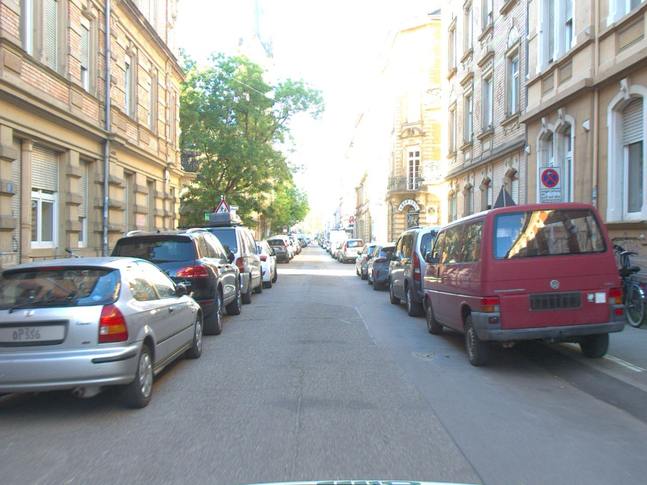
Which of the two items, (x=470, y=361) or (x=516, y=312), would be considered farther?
(x=470, y=361)

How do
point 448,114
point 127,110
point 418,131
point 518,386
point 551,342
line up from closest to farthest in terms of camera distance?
point 518,386
point 551,342
point 127,110
point 448,114
point 418,131

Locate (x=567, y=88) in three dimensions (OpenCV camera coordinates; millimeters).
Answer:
(5520, -3322, 14680)

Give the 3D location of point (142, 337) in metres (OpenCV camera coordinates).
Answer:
(-1.65, 0.83, 5.98)

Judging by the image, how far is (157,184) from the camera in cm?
2496

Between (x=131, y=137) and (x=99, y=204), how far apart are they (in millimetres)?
3421

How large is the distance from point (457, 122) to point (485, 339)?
2016cm

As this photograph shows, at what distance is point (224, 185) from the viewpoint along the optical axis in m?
46.5

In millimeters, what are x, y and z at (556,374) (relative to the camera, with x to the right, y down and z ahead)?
(2834, 1535, 7913)

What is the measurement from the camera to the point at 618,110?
1281cm

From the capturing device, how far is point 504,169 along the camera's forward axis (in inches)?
800

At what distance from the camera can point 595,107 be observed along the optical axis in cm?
1355

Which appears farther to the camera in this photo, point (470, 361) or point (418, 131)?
point (418, 131)

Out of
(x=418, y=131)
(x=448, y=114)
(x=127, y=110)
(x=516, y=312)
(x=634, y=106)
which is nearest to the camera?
(x=516, y=312)

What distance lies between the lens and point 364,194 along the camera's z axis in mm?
76032

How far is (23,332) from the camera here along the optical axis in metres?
5.58

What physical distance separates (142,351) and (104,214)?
1390cm

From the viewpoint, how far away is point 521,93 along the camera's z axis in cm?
1865

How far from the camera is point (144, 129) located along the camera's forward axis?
73.9 ft

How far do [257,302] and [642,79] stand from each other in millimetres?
9668

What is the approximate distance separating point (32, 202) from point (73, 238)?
7.30ft

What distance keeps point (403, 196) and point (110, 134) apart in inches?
1138

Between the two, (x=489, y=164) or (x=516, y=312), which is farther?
(x=489, y=164)
